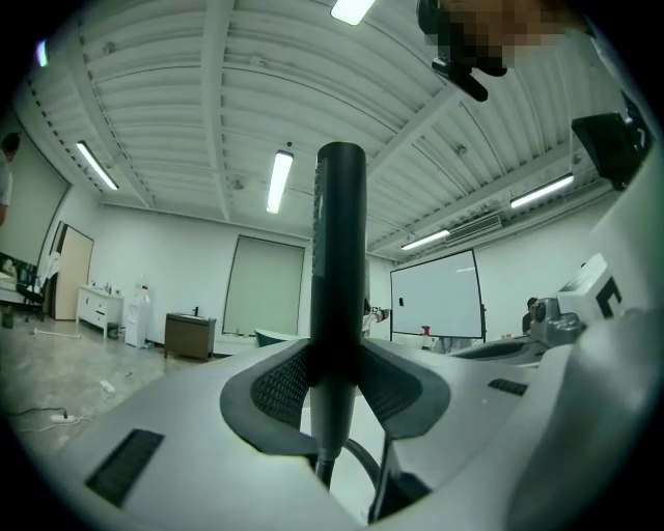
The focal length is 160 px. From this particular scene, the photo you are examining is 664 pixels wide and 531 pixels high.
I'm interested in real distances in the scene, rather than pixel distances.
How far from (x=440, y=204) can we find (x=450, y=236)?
1286mm

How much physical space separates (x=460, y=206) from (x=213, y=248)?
6.609 metres

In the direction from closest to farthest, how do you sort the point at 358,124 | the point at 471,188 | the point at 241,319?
the point at 358,124 < the point at 471,188 < the point at 241,319

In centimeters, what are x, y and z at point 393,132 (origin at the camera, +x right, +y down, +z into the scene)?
(96.9, -211.3, 197.1)

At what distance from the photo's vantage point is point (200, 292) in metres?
3.370

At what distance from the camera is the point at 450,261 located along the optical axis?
162.0cm

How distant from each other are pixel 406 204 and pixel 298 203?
2.720 metres

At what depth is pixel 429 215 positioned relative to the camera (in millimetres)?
3880

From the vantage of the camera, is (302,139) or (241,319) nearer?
(302,139)

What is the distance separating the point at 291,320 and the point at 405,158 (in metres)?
4.987

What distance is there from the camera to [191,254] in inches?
134.80

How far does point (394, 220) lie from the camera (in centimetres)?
428.3

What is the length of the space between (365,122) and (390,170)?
1.088 metres

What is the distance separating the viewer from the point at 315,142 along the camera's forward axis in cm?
224.4

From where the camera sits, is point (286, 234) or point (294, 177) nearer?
point (294, 177)

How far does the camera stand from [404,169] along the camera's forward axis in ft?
8.617

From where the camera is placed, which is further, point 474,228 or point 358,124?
point 474,228

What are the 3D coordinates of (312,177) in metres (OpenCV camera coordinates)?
(-0.421, -1.800, 3.005)

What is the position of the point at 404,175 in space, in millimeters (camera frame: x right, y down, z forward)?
(1439, -1795, 2771)

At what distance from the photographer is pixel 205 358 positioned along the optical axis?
102.53 inches

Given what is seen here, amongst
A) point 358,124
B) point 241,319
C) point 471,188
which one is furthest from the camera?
point 241,319

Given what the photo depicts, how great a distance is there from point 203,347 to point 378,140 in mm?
5366

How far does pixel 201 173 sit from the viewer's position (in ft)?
8.203
